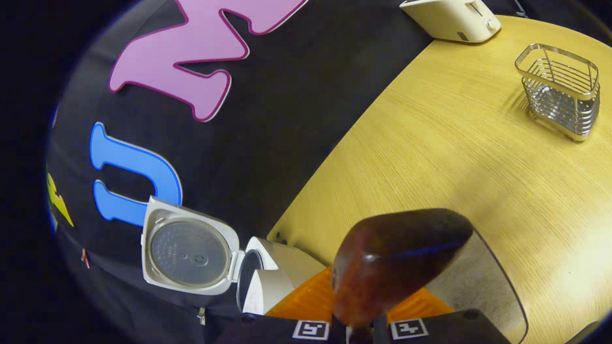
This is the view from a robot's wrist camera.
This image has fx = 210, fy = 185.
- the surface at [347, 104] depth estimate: 483mm.
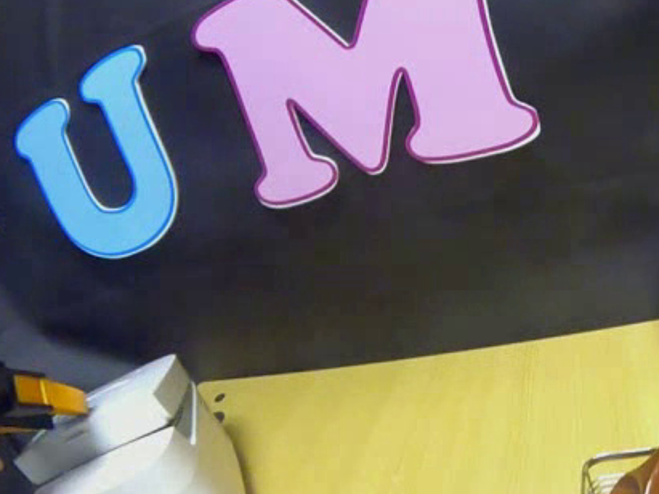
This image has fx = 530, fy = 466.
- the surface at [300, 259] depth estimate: 725mm.
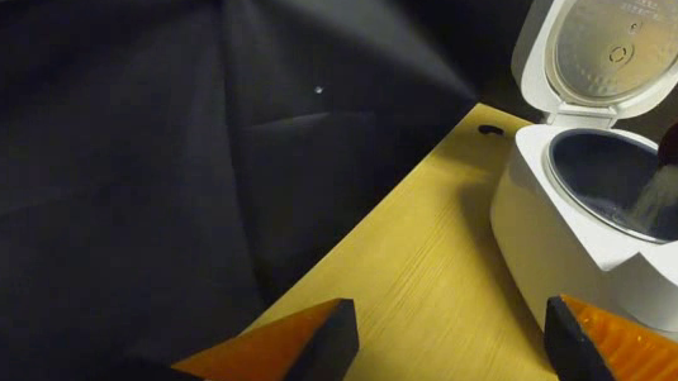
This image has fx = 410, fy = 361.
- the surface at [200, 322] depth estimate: 820mm.
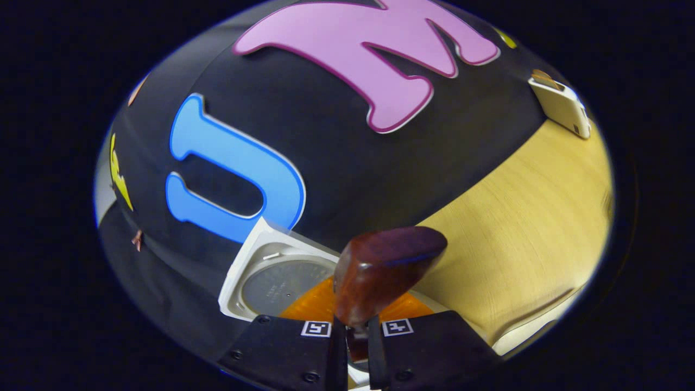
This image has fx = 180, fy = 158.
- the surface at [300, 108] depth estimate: 180mm.
